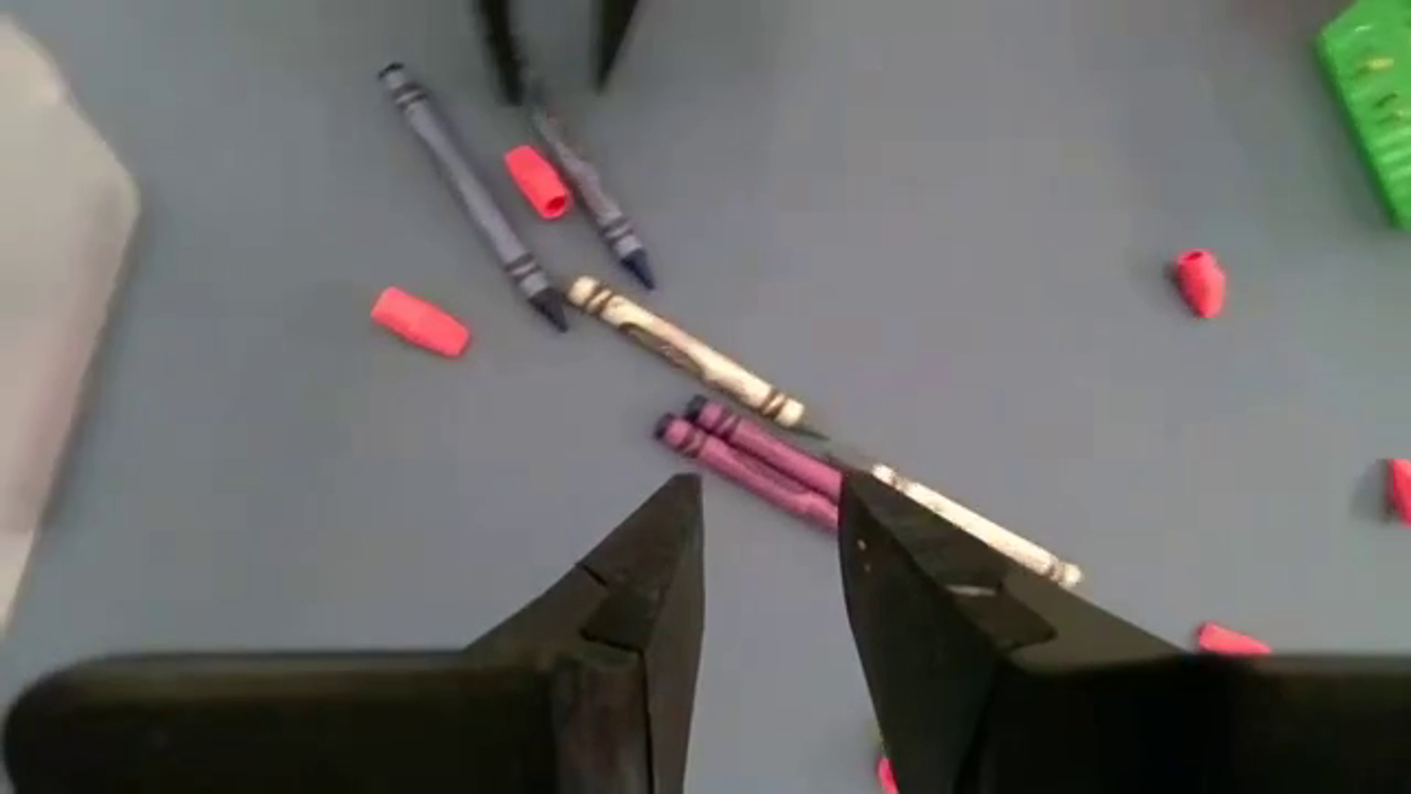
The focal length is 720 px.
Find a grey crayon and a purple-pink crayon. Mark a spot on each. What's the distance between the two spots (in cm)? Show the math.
Grey crayon: at (413, 100), depth ~ 20.8 cm
Purple-pink crayon: at (684, 437), depth ~ 20.8 cm
Offset across the image ~ 12.6 cm
Depth offset = 20.8 - 20.8 = 0.0 cm
Total distance = sqrt(offset across the image**2 + depth offset**2) = sqrt(12.6**2 + 0.0**2) = 12.6 cm
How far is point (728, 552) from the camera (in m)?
0.213
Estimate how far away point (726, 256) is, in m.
0.227
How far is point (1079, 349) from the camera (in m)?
0.249
